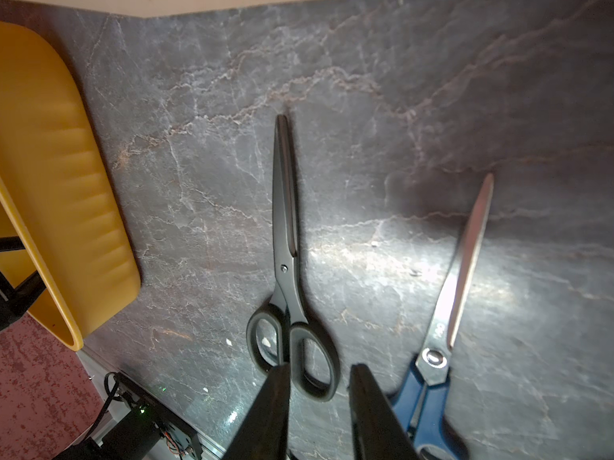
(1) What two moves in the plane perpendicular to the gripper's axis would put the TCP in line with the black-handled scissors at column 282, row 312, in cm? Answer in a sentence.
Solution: To line the gripper up with the black-handled scissors at column 282, row 312 in its own frame, it should move 2.2 centimeters to the left and 3.3 centimeters down.
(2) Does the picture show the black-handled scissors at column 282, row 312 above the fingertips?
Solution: Yes.
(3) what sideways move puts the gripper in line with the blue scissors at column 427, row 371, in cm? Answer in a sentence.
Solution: The left/right gap between the gripper fingers and the blue scissors at column 427, row 371 measures 5.5 centimeters to the right.
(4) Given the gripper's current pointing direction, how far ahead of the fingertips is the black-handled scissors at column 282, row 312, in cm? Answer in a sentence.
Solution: Depth-wise, along the approach, the black-handled scissors at column 282, row 312 lies in front of the fingers by 6.9 centimeters.
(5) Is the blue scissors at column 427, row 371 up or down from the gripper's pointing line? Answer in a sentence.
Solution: For pointing at the blue scissors at column 427, row 371, the required vertical shift in gripper coordinates is down.
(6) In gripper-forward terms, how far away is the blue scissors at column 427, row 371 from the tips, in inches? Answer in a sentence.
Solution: The forward offset of the blue scissors at column 427, row 371 from the gripper's fingertips along the gripper's pointing direction is 1.1 inches.
